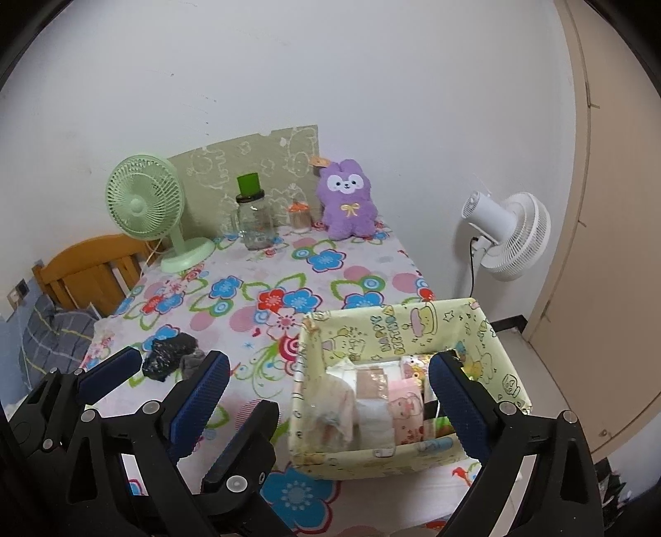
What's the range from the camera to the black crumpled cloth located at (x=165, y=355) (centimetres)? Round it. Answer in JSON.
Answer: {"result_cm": 31}
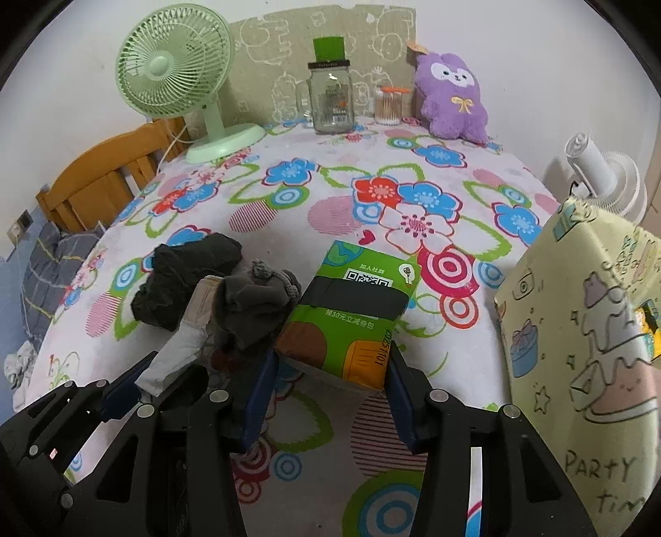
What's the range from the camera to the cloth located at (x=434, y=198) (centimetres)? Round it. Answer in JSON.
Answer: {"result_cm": 24}
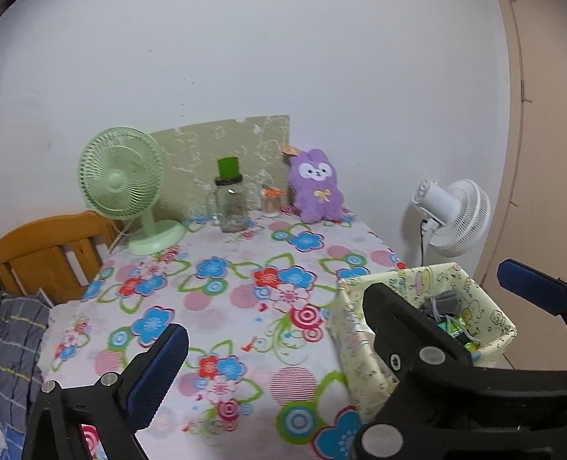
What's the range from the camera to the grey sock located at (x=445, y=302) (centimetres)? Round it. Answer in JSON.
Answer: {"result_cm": 26}
